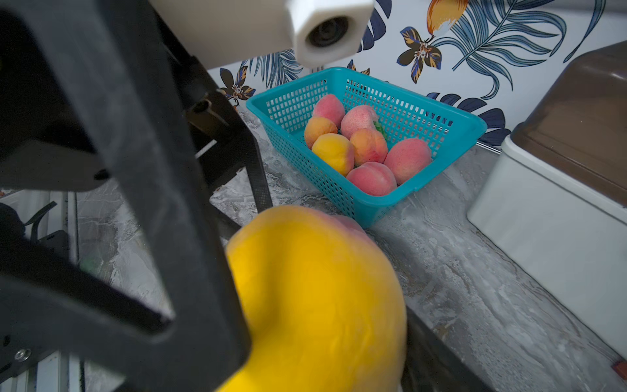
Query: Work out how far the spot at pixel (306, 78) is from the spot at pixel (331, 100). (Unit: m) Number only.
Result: 0.079
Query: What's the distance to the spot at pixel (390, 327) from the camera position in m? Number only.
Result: 0.072
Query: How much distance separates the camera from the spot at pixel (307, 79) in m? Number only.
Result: 0.499
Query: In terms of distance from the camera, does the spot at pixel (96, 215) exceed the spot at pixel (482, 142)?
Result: Nope
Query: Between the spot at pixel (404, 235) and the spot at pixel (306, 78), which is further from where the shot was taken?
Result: spot at pixel (306, 78)
